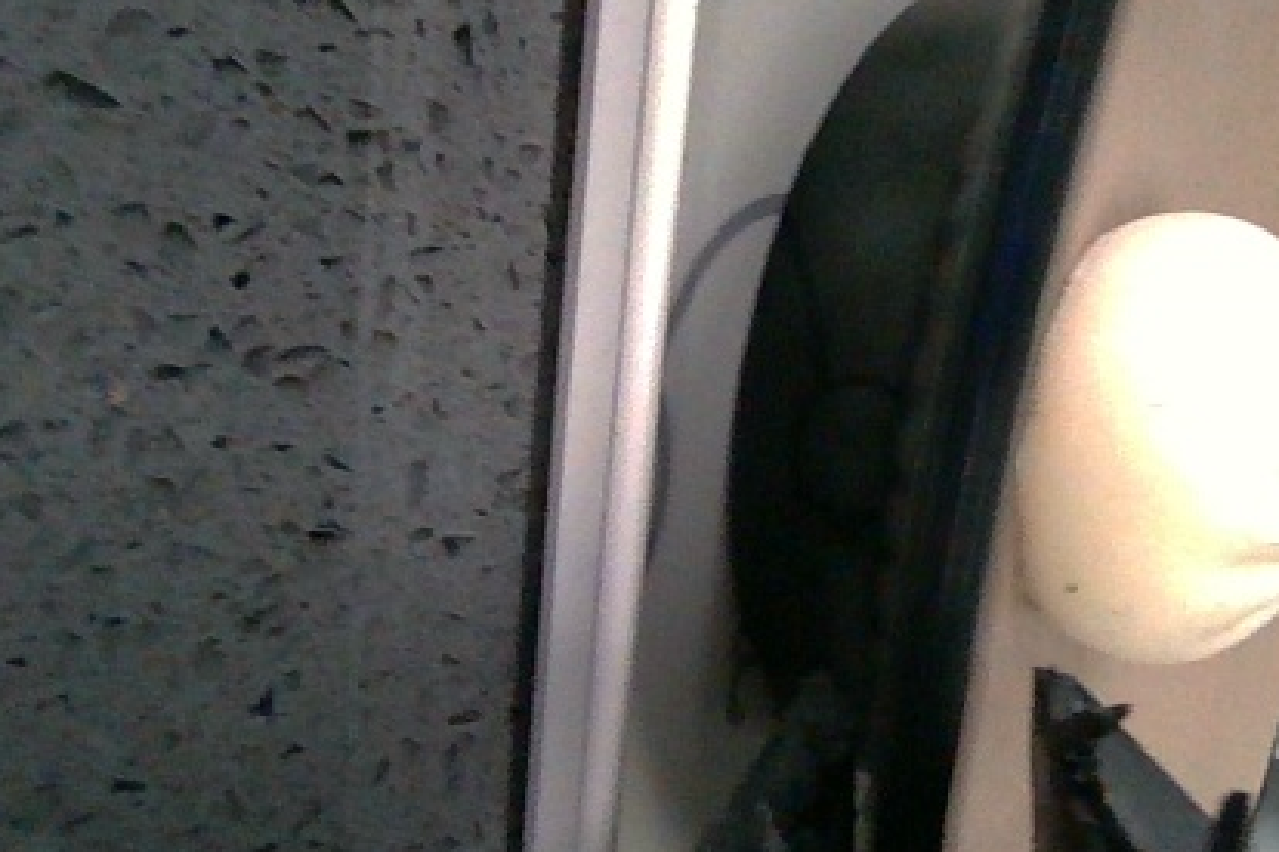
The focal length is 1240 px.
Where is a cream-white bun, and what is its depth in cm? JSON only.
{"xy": [1203, 409], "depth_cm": 13.7}
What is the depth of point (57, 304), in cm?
7.3
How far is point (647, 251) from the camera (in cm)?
10.5
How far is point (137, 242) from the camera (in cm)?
7.7
